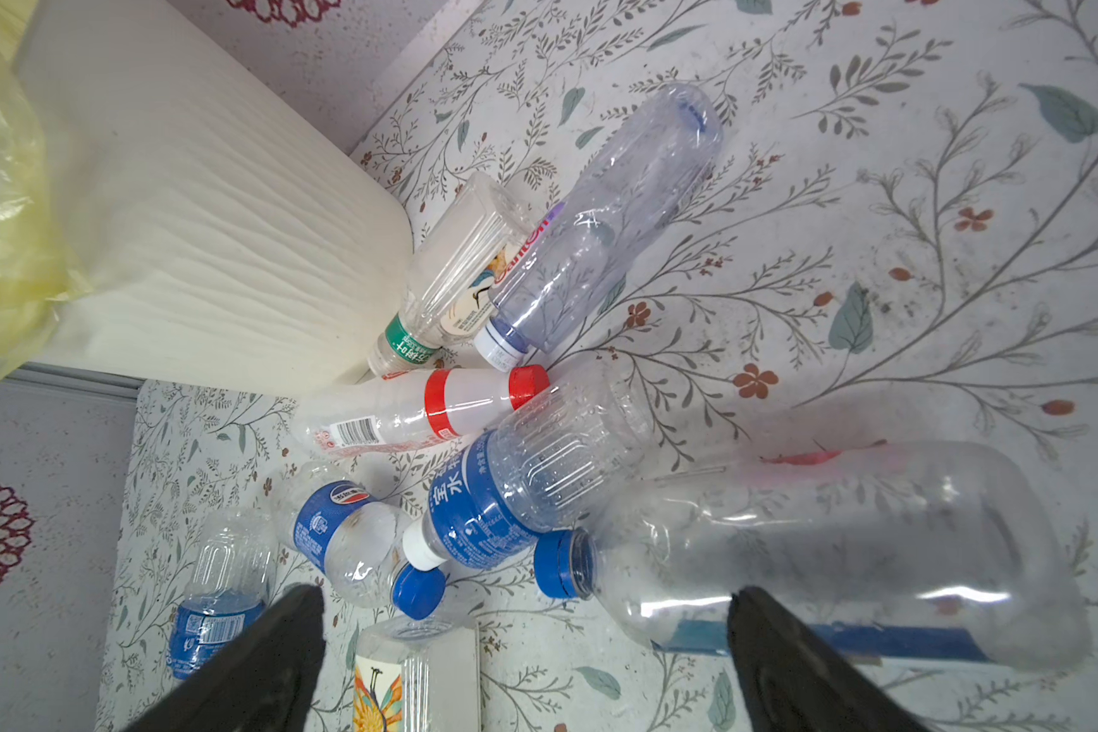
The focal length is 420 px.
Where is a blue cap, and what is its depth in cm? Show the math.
Location: (417, 591)
Endpoints: (394, 586), (441, 598)
Size in the image = sqrt((441 - 394)^2 + (598 - 586)^2) = 49 px
Actual size: about 3.1 cm
Distance from the camera = focal length * actual size / size in the image = 420 * 3.1 / 49 = 26.6 cm
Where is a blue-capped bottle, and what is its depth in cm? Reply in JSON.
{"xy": [341, 528], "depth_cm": 28.3}
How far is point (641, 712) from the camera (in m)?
0.211
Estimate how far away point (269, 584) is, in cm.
40.5
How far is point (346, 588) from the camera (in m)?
0.276
